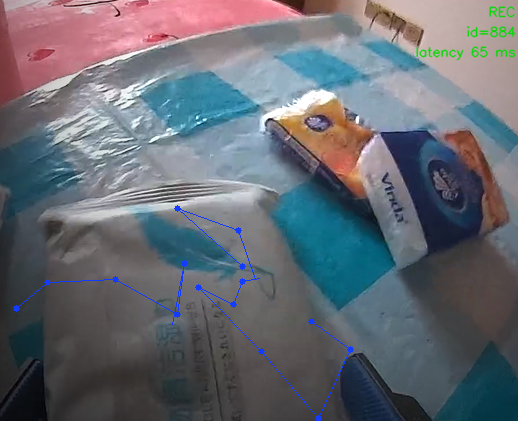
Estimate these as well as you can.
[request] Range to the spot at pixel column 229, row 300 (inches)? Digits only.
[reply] 3.9
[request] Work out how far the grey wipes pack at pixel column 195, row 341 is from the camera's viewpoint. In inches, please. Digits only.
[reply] 3.5
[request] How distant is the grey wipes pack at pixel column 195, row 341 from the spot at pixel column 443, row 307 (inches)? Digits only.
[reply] 4.2
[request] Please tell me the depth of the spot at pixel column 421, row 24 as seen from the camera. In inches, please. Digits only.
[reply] 48.9
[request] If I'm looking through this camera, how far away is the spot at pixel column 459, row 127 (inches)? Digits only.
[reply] 9.3
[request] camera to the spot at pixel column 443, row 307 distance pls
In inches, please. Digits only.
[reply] 5.3
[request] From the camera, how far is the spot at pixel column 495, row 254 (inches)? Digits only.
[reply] 6.3
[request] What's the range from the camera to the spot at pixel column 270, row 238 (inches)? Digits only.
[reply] 4.5
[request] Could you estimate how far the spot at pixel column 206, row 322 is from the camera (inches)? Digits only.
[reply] 3.7
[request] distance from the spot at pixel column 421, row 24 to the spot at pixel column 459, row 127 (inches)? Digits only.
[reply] 53.2
